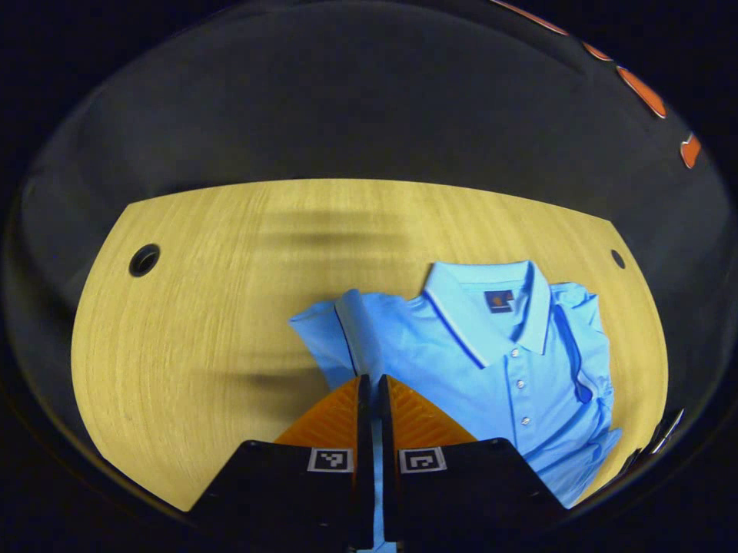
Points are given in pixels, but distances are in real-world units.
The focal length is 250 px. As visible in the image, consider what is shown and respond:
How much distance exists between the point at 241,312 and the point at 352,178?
26.1 cm

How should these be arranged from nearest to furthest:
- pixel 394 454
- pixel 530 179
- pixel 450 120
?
pixel 394 454
pixel 450 120
pixel 530 179

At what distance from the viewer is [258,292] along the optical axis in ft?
0.77

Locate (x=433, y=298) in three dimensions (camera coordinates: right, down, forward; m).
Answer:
(0.063, 0.024, 0.235)

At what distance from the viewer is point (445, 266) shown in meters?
0.26

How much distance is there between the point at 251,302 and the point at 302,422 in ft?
0.56

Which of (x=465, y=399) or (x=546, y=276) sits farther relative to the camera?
(x=546, y=276)

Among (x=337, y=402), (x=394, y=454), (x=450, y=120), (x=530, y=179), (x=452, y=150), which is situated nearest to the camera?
(x=394, y=454)

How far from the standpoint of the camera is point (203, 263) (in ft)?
0.81

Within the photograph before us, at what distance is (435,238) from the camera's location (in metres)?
0.30

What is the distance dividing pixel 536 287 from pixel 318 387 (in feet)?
0.89

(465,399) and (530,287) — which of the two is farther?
(530,287)

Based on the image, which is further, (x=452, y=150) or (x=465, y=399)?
(x=452, y=150)

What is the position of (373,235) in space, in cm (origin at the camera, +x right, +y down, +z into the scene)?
(0.6, -5.6, 28.9)

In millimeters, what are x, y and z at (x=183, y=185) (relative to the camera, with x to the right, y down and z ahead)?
(-302, -170, 288)

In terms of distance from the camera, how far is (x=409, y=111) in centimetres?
21.7

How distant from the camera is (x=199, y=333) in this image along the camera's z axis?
0.20 metres

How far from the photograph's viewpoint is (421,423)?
3.44 inches

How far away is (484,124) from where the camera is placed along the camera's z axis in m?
0.22

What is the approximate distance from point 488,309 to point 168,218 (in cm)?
46.7

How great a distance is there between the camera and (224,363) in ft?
0.63

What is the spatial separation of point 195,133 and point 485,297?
0.42m

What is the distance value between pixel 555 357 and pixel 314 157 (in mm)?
414
